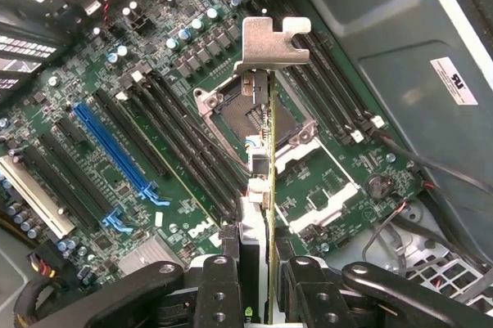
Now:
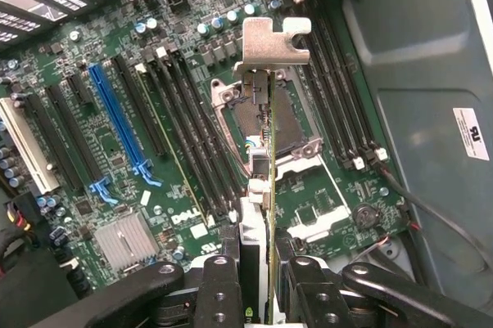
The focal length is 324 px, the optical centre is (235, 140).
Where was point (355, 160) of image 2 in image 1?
[352, 134]
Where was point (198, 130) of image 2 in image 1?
[192, 142]
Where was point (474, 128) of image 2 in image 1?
[455, 76]
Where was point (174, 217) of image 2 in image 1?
[190, 232]
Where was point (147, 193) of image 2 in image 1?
[159, 214]
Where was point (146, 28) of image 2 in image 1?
[118, 56]
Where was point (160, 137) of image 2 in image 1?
[157, 157]
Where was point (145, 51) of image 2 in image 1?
[122, 78]
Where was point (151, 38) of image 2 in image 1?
[125, 64]
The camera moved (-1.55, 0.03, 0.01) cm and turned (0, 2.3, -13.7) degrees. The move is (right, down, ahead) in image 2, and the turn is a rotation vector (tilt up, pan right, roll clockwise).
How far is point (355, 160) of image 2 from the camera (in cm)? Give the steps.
Match in image 1: (352, 134)
Lens distortion: small
Corrected for the turn = (352, 134) rotated by (0, -2.3, 13.7) degrees = (336, 160)
Parallax in x = 336 − 355 = -19 px
Pixels from centre = 336 − 235 = 101 px
Depth = (focal length × move right − pixels from centre × move ahead) / parallax = (324 × (-1.55) − 101 × 0.01) / (-19) = (-502.2 − 1.01) / (-19) = -503.21 / (-19) = 26.5 cm
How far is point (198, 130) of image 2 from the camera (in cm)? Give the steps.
Match in image 1: (192, 142)
Lens distortion: small
Corrected for the turn = (192, 142) rotated by (0, -2.3, 13.7) degrees = (180, 130)
Parallax in x = 180 − 198 = -18 px
Pixels from centre = 180 − 235 = -55 px
Depth = (focal length × move right − pixels from centre × move ahead) / parallax = (324 × (-1.55) − (-55) × 0.01) / (-18) = (-502.2 − (-0.55)) / (-18) = -501.65 / (-18) = 27.9 cm
